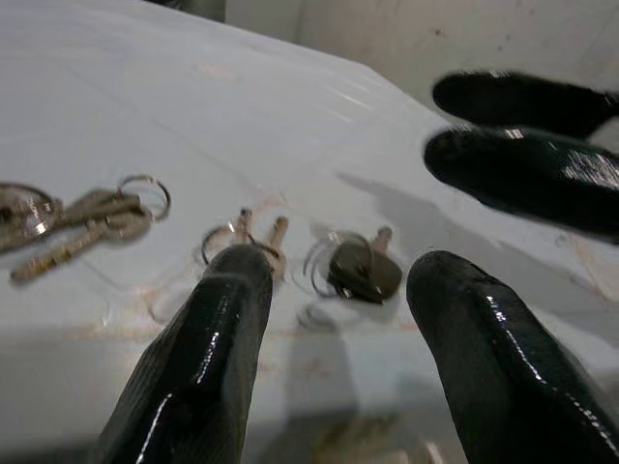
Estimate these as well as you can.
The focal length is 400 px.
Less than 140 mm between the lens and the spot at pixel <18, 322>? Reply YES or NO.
YES
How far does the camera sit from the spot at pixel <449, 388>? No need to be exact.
approximately 80 mm
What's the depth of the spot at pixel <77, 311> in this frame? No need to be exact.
approximately 116 mm
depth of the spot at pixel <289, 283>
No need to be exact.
approximately 158 mm
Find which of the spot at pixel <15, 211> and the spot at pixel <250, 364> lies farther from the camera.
the spot at pixel <15, 211>
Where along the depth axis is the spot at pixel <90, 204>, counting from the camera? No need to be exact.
approximately 151 mm
